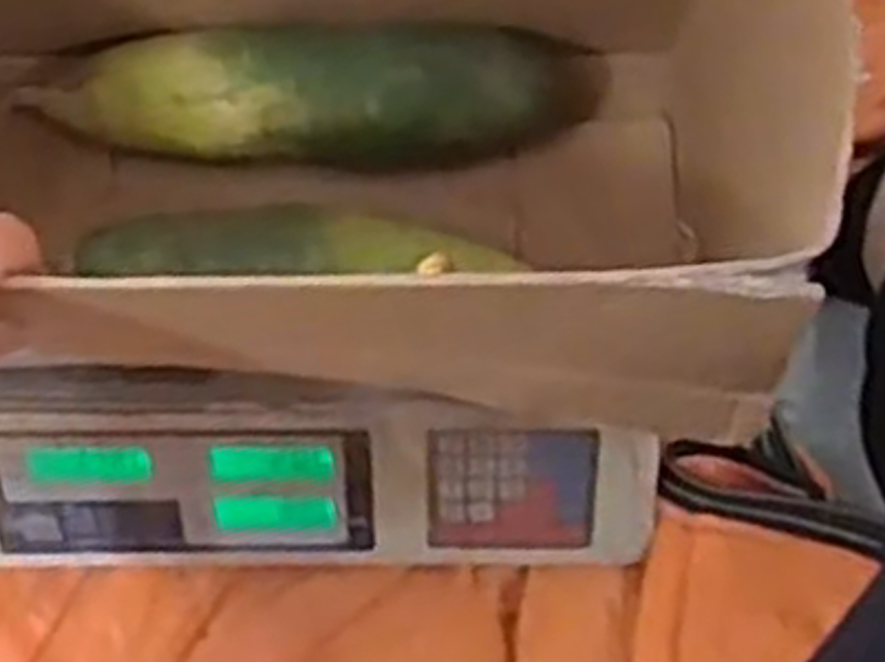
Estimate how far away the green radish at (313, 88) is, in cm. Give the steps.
Edges: (19, 95), (604, 95)
Real size ≈ 25.1 cm
Size in the image = 604 - 19 = 585 px
Focal length ≈ 1550 px
Distance = focal length · real size / size in the image = 1550 · 25.1 / 585 = 66.5 cm
